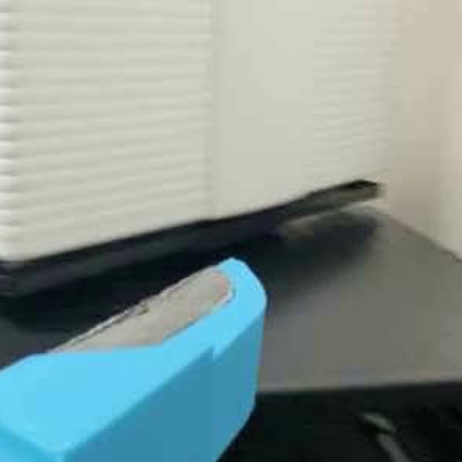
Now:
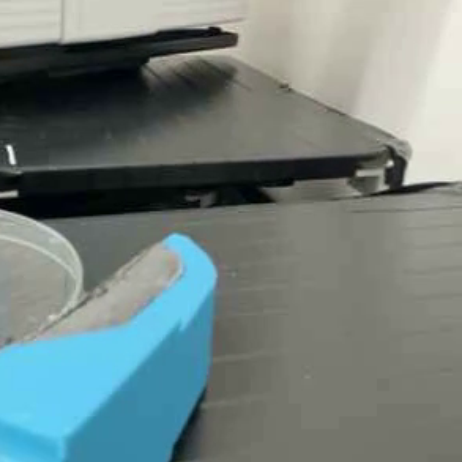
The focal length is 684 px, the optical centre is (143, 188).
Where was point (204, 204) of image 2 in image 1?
[393, 427]
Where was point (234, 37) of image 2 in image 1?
[380, 186]
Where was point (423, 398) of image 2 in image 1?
out of view
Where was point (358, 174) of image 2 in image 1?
out of view
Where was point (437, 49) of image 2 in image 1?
out of view
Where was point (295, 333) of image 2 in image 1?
out of view
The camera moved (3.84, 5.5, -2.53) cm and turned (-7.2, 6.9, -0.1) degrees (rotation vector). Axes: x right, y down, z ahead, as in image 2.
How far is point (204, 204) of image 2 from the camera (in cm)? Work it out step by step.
In image 1: (393, 427)
Lens distortion: small
With the camera's turn undone = (393, 427) rotated by (7.2, -6.9, 0.1) degrees = (296, 328)
Parallax in y = 328 - 204 = 124 px
Pixels from centre = 328 - 188 = 140 px
Depth = (focal length * move down - pixels from centre * move ahead) / parallax = (684 * 5.5 - 140 * (-2.53)) / 124 = (3762 - (-354.2)) / 124 = 4116.2 / 124 = 33.2 cm
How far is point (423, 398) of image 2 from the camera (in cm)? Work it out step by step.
In image 1: out of view, so can't triangulate
Depth by eye ≈ 16.2 cm
